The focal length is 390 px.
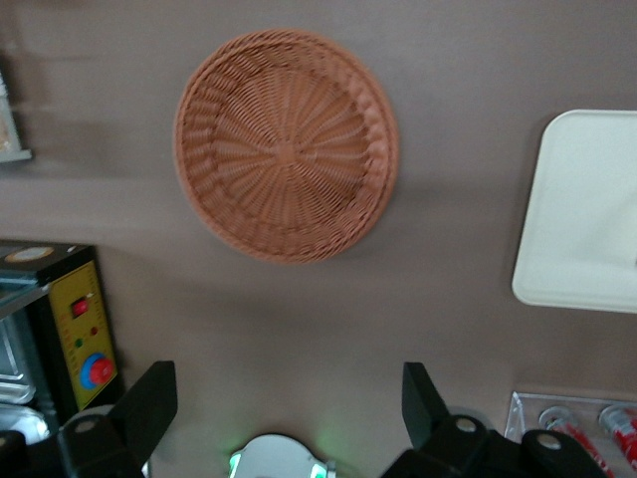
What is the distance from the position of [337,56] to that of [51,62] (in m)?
0.418

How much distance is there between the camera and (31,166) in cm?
61.2

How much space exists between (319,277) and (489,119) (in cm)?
32.0

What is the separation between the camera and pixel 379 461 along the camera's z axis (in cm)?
70.8

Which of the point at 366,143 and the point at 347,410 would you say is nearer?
the point at 366,143

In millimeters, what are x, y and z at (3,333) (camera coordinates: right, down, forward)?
(-484, 135, 585)

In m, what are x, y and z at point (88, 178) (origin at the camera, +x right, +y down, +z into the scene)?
(-0.367, -0.103, 0.604)

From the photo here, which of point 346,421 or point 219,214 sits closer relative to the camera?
point 219,214

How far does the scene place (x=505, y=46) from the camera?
18.09 inches

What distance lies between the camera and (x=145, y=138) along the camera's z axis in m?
0.568

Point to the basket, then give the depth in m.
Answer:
(287, 143), 0.532 m

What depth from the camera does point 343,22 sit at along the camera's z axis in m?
0.477

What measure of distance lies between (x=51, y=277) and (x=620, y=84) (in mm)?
786

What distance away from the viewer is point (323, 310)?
0.619 meters

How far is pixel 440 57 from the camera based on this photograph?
18.64 inches

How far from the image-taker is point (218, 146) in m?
0.546

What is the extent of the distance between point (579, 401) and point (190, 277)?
0.652 metres

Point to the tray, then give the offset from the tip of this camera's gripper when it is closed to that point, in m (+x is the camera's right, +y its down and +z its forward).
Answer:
(586, 209), offset (0.362, -0.098, 0.343)

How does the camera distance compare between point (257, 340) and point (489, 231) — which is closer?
point (489, 231)
